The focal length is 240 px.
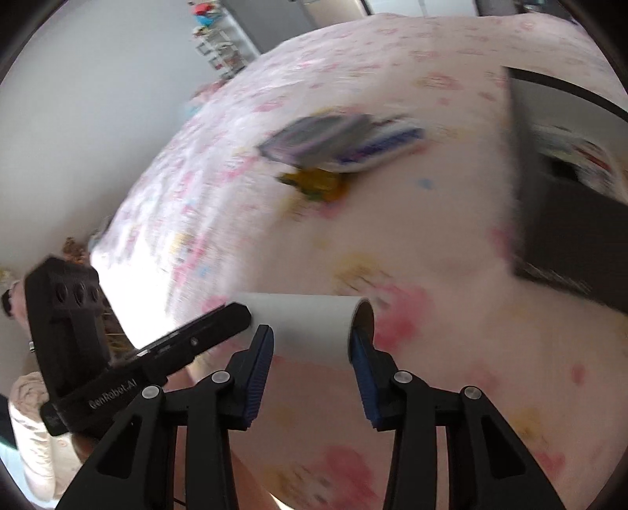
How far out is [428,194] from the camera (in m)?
0.214

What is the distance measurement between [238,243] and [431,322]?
9.08 inches

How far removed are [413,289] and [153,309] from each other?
1.149 feet

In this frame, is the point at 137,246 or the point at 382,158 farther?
the point at 137,246

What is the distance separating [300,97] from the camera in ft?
1.403

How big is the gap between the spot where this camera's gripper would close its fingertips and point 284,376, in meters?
0.082

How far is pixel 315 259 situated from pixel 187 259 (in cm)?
19.6

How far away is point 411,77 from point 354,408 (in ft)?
1.743

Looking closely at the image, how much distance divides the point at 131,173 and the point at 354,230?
7.467ft

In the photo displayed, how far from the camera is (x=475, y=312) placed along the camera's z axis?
152mm

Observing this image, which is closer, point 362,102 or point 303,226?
point 303,226

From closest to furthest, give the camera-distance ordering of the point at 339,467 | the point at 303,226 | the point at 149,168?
the point at 339,467 → the point at 303,226 → the point at 149,168

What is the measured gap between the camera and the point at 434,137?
244 millimetres

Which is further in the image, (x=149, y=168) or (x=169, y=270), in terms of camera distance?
(x=149, y=168)

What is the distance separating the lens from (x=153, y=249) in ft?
1.240

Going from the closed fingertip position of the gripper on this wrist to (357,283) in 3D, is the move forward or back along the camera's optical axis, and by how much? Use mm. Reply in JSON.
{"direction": "forward", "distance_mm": 76}

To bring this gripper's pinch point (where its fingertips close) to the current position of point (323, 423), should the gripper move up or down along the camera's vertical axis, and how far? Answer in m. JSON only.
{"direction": "down", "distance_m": 0.084}

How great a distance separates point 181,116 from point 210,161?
207.6 cm

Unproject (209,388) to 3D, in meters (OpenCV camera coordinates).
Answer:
(-0.033, 0.040, 0.067)

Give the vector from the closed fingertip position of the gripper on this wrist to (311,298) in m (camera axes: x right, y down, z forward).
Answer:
(0.000, -0.020, 0.003)

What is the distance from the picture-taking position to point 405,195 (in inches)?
8.86

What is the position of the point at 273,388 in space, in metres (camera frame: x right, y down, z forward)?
(-0.032, 0.102, 0.186)

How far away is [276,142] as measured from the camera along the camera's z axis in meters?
0.315

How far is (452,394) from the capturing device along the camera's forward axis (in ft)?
0.212

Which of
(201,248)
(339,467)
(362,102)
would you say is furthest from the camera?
(362,102)

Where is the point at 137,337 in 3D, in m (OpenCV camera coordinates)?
(-0.290, 0.117, 0.318)

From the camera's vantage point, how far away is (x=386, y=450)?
13.3 cm
